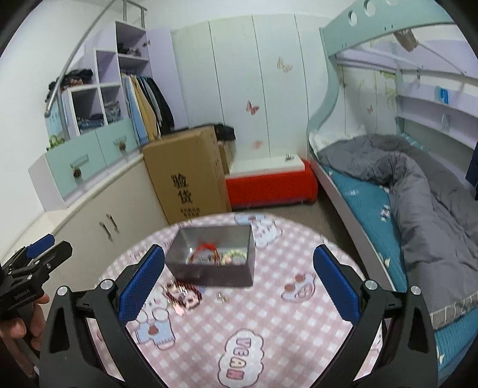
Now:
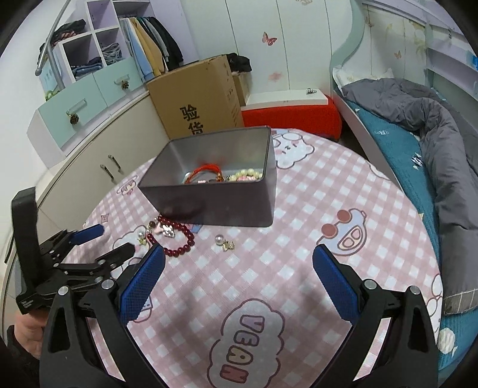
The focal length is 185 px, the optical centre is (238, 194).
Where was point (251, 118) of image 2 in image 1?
[234, 187]
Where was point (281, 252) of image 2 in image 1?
[259, 302]
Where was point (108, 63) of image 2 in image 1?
[109, 121]
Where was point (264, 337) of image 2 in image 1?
[252, 350]
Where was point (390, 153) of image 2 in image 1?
[359, 211]
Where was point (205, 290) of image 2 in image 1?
[212, 326]
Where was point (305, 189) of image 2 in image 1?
[274, 262]
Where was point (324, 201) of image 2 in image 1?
[287, 269]
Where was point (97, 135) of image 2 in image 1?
[97, 193]
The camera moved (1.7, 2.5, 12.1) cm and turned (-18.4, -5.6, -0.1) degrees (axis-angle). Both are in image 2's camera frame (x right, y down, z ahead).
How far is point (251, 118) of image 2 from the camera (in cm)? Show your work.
Match in image 1: (234, 187)
Lens distortion: too large to triangulate
Estimated depth ~ 131.1 cm
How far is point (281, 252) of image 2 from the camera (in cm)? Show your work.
Match in image 1: (259, 302)
Lens distortion: too large to triangulate
Estimated depth ~ 17.1 cm
